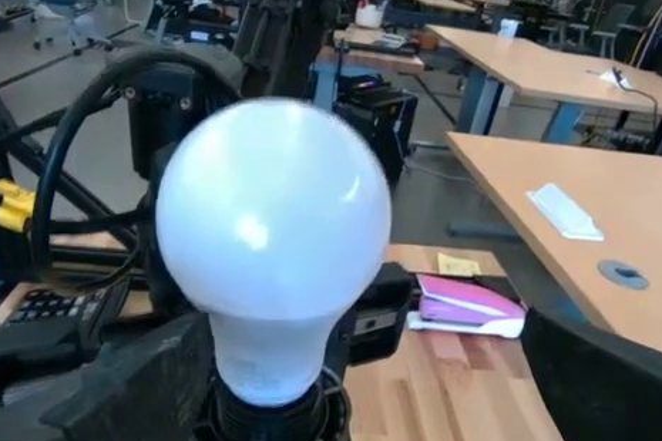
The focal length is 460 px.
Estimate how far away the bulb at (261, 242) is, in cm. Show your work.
Actual span ≈ 5.5 cm
Edge pixels: (160, 185), (357, 297)
Span in pixels = √((357 - 160)² + (297 - 185)²) = 227 px
Depth = focal length × actual span / span in pixels = 460 × 5.5 / 227 = 11.1 cm
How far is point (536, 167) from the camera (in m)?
1.071
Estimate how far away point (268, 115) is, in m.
0.111
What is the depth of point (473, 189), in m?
2.685
